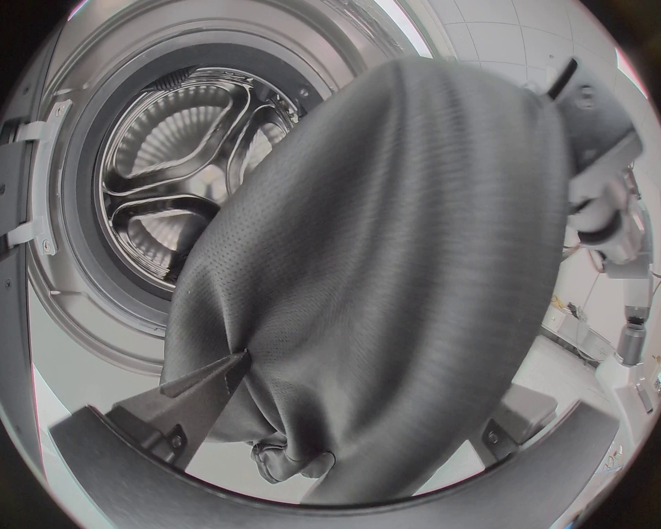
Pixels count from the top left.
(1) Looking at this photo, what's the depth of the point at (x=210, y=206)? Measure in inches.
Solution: 13.5in.
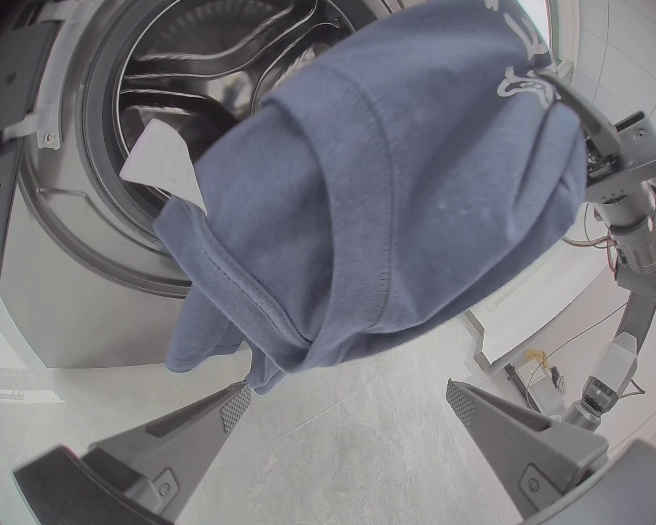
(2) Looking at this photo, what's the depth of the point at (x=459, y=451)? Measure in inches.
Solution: 22.3in.
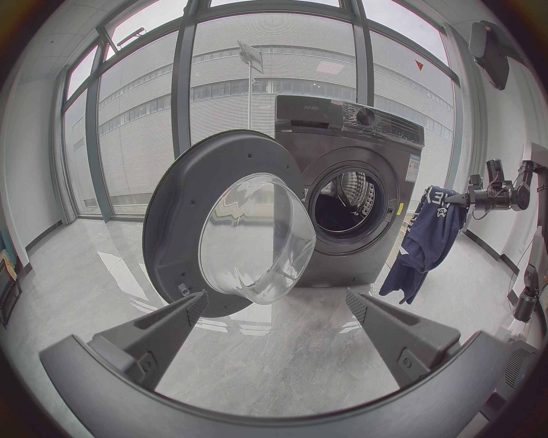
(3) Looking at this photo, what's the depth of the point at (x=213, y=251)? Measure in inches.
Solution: 9.6in.
